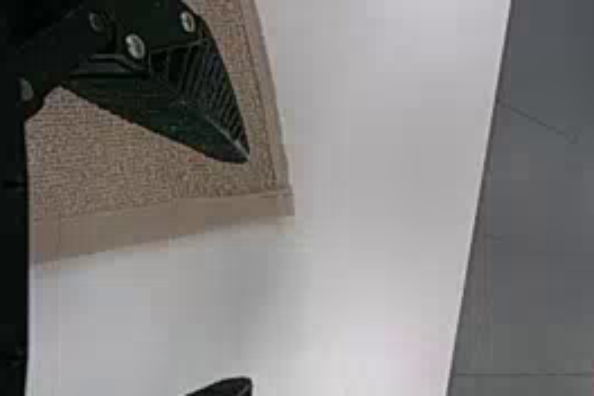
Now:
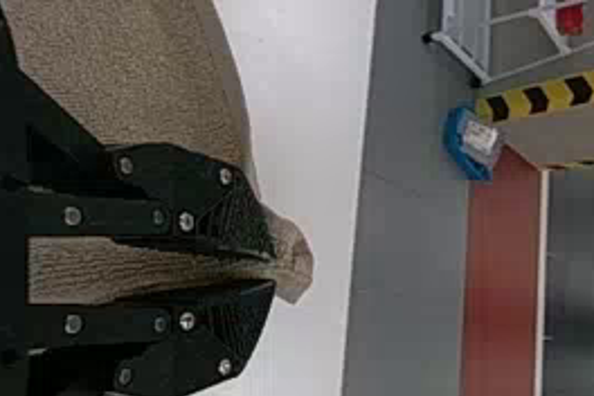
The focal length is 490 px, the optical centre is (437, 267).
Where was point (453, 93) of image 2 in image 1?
out of view
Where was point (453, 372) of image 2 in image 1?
out of view
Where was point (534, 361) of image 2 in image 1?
out of view
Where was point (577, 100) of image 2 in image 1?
out of view
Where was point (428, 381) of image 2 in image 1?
[565, 344]
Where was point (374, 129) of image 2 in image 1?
[529, 63]
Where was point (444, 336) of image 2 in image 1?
[588, 298]
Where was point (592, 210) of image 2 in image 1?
out of view
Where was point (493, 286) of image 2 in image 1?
out of view
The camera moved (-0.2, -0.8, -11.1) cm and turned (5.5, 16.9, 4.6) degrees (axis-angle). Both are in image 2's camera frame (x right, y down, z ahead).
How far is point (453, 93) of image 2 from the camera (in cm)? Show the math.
Match in image 1: out of view, so can't triangulate
Estimated depth ≈ 214.7 cm
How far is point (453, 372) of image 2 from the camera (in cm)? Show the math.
Match in image 1: out of view, so can't triangulate
Estimated depth ≈ 208.7 cm
